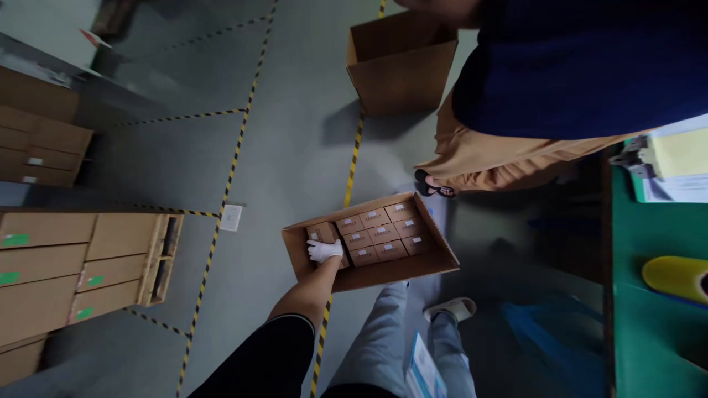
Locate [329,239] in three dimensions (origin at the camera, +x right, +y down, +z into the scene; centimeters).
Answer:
(-10.8, 19.0, 68.4)

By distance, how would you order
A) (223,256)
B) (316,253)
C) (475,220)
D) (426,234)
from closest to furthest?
(316,253)
(426,234)
(475,220)
(223,256)

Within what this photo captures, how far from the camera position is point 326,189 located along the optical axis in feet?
4.20

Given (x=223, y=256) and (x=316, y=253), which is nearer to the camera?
(x=316, y=253)

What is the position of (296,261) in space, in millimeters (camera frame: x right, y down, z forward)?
(-216, 273, 613)

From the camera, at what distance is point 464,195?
3.534 ft

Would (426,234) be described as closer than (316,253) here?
No

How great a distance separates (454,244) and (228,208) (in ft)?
6.14

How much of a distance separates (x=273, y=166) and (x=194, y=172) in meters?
1.10

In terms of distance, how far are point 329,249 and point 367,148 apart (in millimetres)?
980

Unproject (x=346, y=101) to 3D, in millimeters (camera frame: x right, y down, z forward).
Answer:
(-81, -1001, 1294)

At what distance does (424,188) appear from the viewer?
1.03 m

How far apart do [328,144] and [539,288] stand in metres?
1.70

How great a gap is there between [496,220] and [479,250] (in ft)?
0.86

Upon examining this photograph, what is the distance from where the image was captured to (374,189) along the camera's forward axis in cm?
124.6

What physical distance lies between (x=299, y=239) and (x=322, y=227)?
0.11m

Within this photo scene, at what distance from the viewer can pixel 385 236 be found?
76.1 centimetres

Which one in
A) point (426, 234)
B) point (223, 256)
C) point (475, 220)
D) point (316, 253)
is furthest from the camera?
point (223, 256)

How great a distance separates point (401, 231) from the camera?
2.446 ft

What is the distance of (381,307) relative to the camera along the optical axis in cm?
70.2

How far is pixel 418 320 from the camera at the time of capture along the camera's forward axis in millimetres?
1068

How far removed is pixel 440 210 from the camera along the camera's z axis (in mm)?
1080
